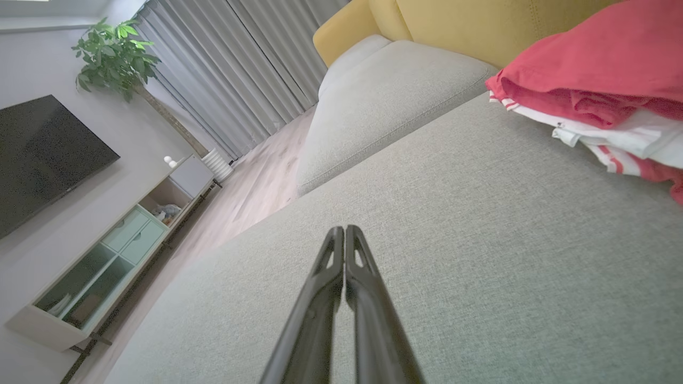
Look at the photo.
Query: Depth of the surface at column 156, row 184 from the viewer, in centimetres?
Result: 236.8 cm
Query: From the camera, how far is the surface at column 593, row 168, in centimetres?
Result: 19.2 cm
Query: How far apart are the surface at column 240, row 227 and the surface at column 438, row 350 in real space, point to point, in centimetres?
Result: 174.7 cm
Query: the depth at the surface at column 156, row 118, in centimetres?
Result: 306.7 cm
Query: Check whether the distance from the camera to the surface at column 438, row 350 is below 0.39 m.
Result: yes
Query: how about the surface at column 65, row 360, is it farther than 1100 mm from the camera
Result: yes
